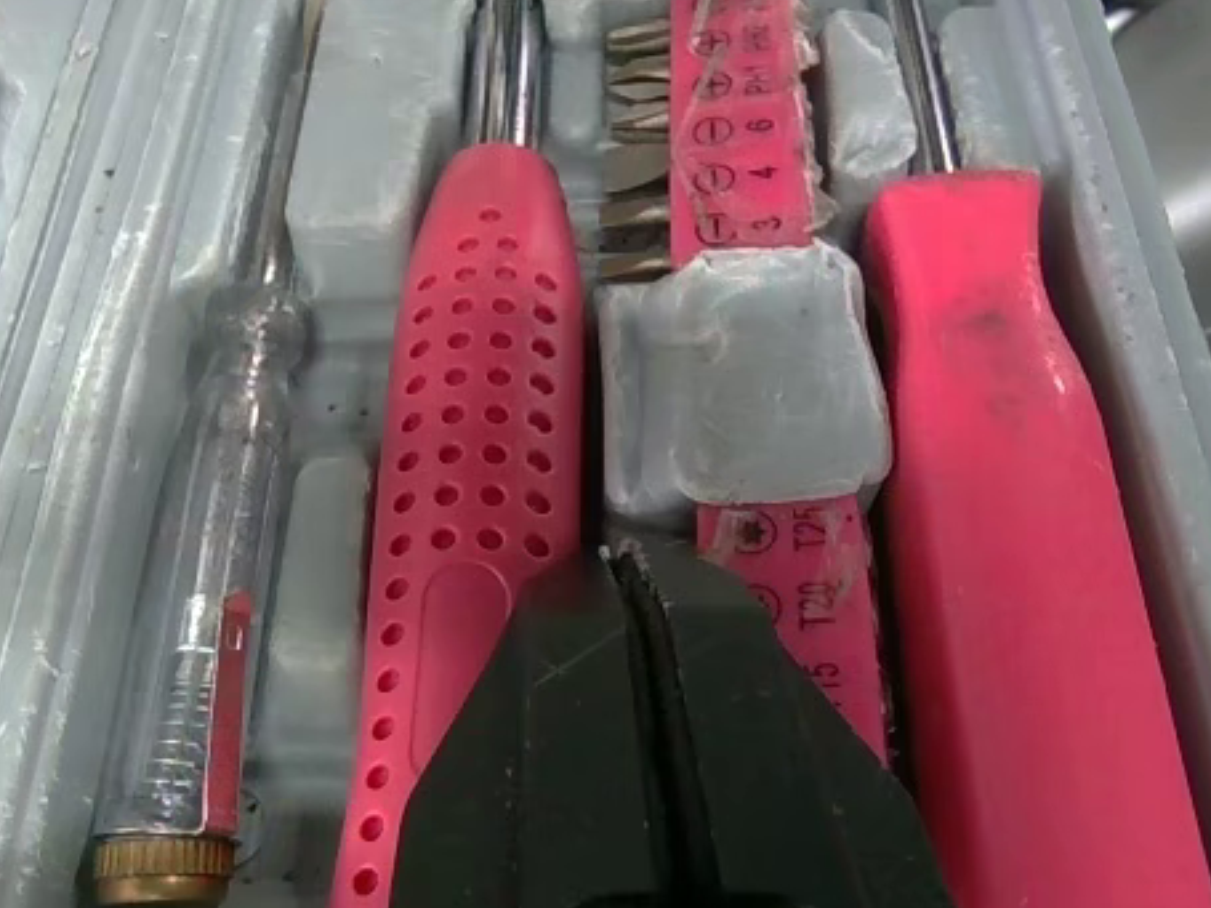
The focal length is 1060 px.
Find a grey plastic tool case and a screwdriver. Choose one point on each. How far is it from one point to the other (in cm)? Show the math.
Grey plastic tool case: at (105, 41), depth ≈ 14.5 cm
Screwdriver: at (1044, 746), depth ≈ 9.1 cm
Gap in the image plane ≈ 13.4 cm
Depth gap = 14.5 - 9.1 = 5.4 cm
Total distance = √(gap in the image plane² + depth gap²) = √(13.4² + 5.4²) = 14.4 cm
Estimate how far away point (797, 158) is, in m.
0.13
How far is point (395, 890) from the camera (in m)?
0.06
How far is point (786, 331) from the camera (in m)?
0.12
